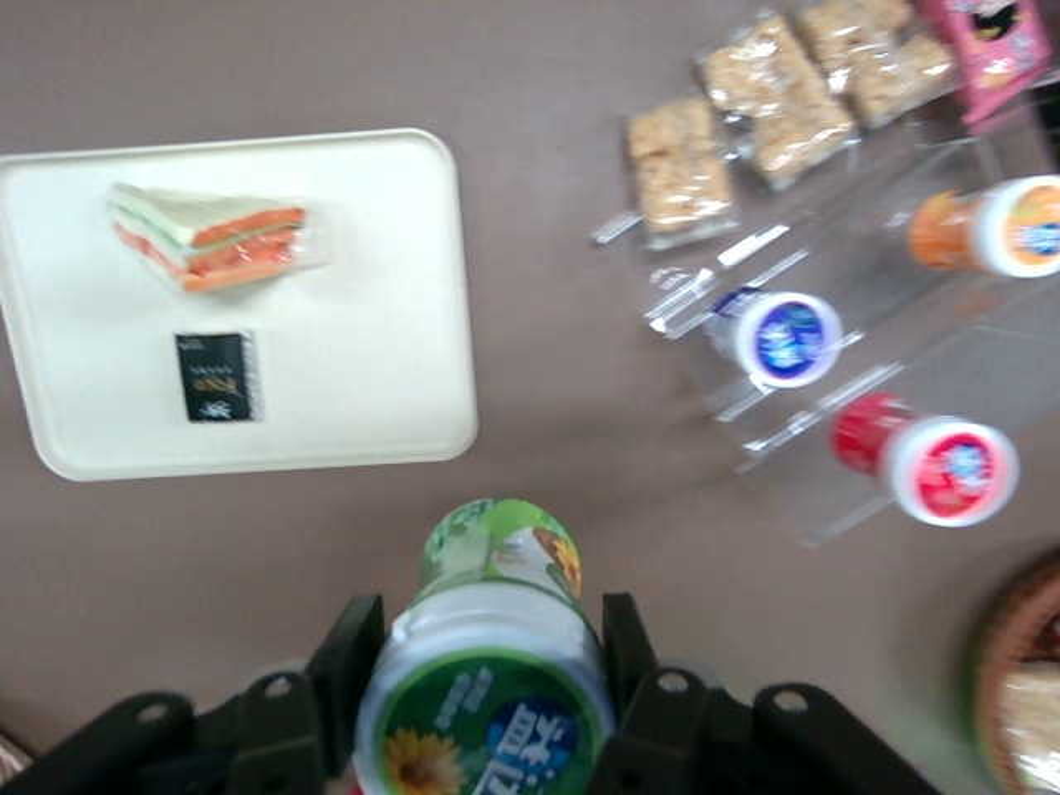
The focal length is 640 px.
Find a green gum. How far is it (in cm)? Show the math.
Location: (489, 664)
Edges: (385, 646), (600, 646)
Size in pixels = 600 - 385 = 215 px
Physical size ~ 4.4 cm
Distance from the camera = focal length * physical size / size in pixels = 640 * 4.4 / 215 = 13.1 cm
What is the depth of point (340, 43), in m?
0.484
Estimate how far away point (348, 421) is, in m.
0.542
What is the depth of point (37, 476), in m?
0.556
